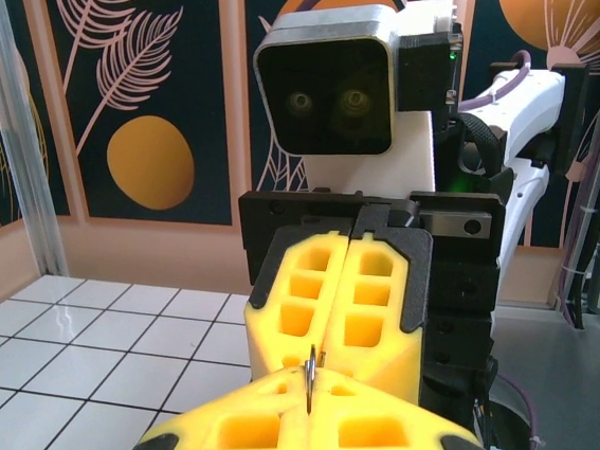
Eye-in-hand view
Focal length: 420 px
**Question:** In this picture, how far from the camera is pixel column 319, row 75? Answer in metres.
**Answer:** about 0.134 metres

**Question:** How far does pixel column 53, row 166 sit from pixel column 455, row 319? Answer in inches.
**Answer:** about 34.9 inches

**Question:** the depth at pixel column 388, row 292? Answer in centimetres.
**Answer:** about 12.1 centimetres

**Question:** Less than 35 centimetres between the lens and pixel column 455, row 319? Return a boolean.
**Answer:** true

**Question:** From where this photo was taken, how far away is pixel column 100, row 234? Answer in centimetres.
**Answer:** about 87.0 centimetres

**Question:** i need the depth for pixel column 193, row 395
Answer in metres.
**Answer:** about 0.540 metres

